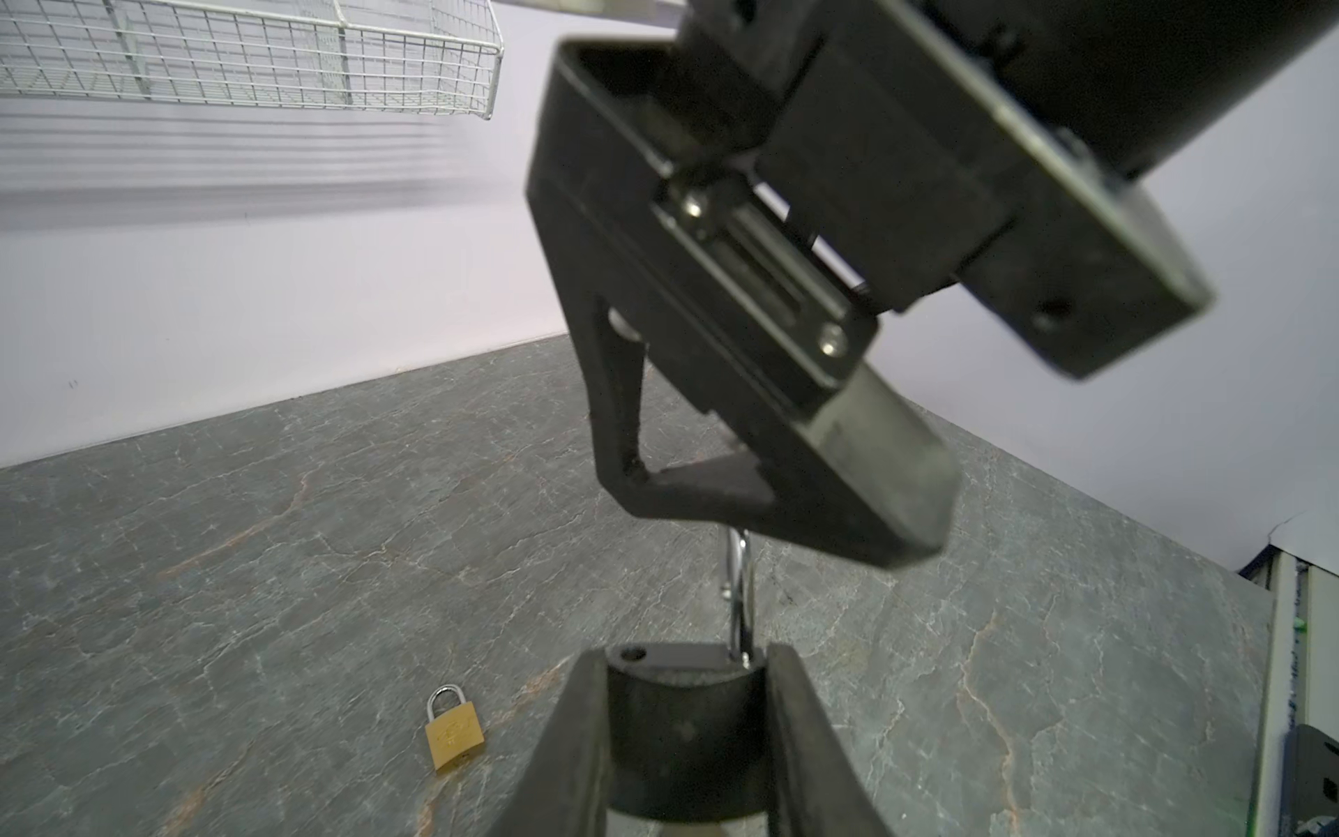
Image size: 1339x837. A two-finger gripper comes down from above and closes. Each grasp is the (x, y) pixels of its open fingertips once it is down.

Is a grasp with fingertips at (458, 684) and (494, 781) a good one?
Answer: Yes

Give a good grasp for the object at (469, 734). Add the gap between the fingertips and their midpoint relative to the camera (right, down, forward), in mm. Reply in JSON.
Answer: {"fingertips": [[410, 767], [500, 715]], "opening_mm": 46, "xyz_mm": [-121, 167, 256]}

